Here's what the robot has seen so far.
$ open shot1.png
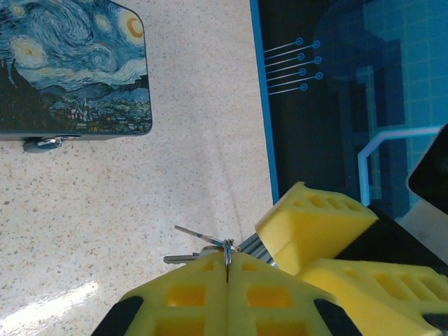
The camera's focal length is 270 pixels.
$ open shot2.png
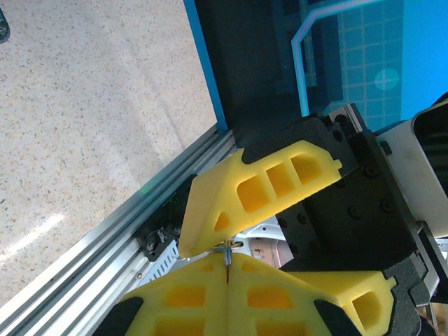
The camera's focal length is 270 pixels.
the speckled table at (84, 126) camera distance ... 376 millimeters
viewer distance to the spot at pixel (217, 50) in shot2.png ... 668 millimeters
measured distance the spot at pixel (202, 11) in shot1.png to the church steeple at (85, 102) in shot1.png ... 359 millimeters
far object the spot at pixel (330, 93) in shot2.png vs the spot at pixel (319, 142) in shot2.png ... The spot at pixel (330, 93) in shot2.png
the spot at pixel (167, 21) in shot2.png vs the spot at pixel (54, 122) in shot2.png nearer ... The spot at pixel (54, 122) in shot2.png
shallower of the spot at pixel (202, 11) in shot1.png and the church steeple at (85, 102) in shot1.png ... The church steeple at (85, 102) in shot1.png
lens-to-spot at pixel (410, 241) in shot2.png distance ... 111 millimeters
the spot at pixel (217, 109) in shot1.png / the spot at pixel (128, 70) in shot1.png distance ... 261 millimeters
